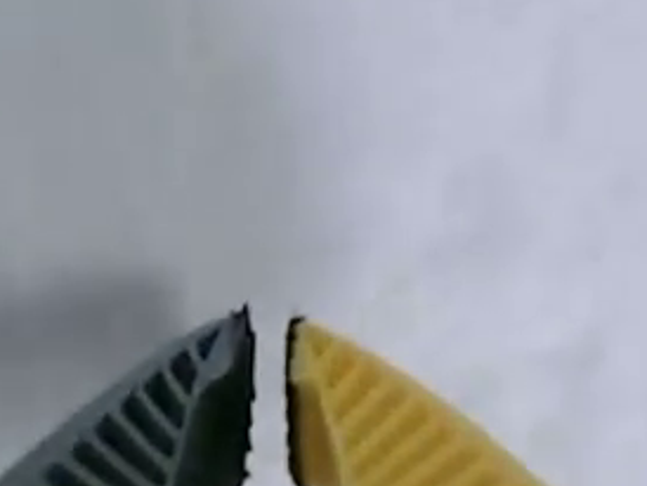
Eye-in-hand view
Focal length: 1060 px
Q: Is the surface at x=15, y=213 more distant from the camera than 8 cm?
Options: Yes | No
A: Yes
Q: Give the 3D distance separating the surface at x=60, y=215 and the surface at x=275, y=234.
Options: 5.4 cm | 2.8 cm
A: 2.8 cm
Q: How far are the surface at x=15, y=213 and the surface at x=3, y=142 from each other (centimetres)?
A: 0.9 cm.
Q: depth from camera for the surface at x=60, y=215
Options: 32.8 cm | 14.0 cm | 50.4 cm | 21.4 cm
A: 14.0 cm
